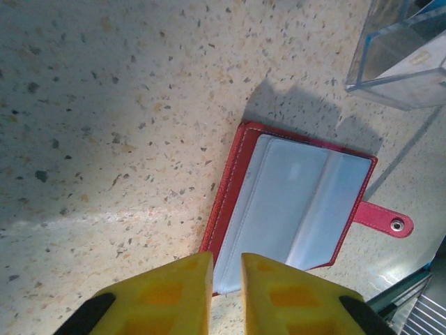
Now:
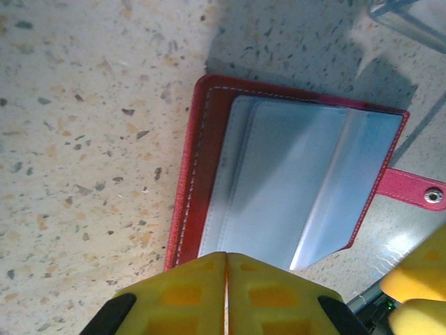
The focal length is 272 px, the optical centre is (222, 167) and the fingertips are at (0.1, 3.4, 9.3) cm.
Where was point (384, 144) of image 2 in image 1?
[357, 181]
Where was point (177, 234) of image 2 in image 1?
[212, 228]
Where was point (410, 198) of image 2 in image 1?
[380, 226]
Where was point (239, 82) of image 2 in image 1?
[263, 126]
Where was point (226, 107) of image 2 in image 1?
[254, 140]
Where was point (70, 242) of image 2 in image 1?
[161, 225]
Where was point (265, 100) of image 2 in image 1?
[277, 138]
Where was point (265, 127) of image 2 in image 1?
[275, 155]
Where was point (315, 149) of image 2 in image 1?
[306, 177]
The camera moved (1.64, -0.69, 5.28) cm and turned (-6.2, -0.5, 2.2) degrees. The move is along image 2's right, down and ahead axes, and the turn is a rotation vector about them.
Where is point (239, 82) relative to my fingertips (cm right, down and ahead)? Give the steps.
In image 1: (263, 126)
Lens distortion: small
Corrected for the turn = (263, 126) rotated by (6.2, 0.5, -2.2) degrees = (264, 94)
Disparity in x = 264 - 239 = 25 px
Pixels from centre = 264 - 222 = 42 px
Depth = (focal length * move right - pixels from centre * move ahead) / disparity = (272 * 1.64 - 42 * 5.28) / 25 = (446.08 - 221.76) / 25 = 224.32 / 25 = 9.0 cm
Right of the camera = (x - centre x) * depth / focal length = (239 - 222) * 9.0 / 272 = 0.6 cm
Down from the camera = (y - centre y) * depth / focal length = (82 - 167) * 9.0 / 272 = -2.8 cm
From the fingertips = (right, down, depth) - fingertips = (0.6, -2.8, 9.0) - (0.1, 3.4, 9.3) = (0.5, -6.2, -0.3) cm
Between the fingers? no
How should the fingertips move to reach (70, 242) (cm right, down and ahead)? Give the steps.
In image 1: (161, 225)
Lens distortion: small
Corrected for the turn = (161, 225) rotated by (6.2, 0.5, -2.2) degrees = (166, 197)
Disparity in x = 166 - 70 = 96 px
Pixels from centre = 166 - 222 = -56 px
Depth = (focal length * move right - pixels from centre * move ahead) / disparity = (272 * 1.64 - (-56) * 5.28) / 96 = (446.08 - (-295.68)) / 96 = 741.76 / 96 = 7.7 cm
Right of the camera = (x - centre x) * depth / focal length = (70 - 222) * 7.7 / 272 = -4.3 cm
Down from the camera = (y - centre y) * depth / focal length = (242 - 167) * 7.7 / 272 = 2.1 cm
From the fingertips = (right, down, depth) - fingertips = (-4.3, 2.1, 7.7) - (0.1, 3.4, 9.3) = (-4.4, -1.3, -1.6) cm
Between the fingers? no
